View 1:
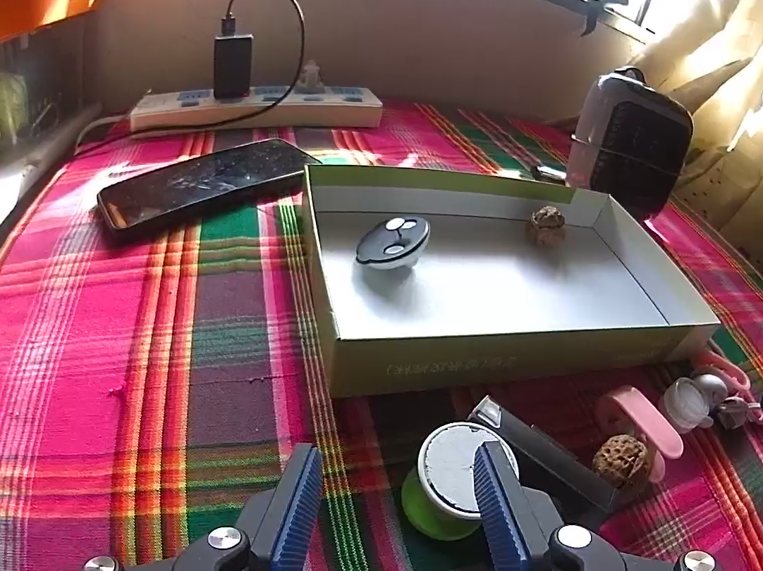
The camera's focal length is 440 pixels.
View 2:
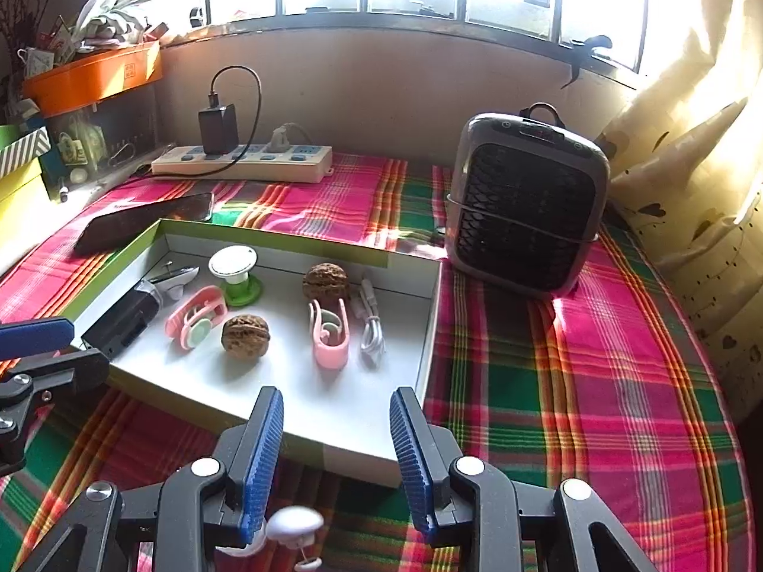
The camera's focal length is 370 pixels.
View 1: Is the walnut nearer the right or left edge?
Right.
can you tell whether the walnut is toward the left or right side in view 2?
Left.
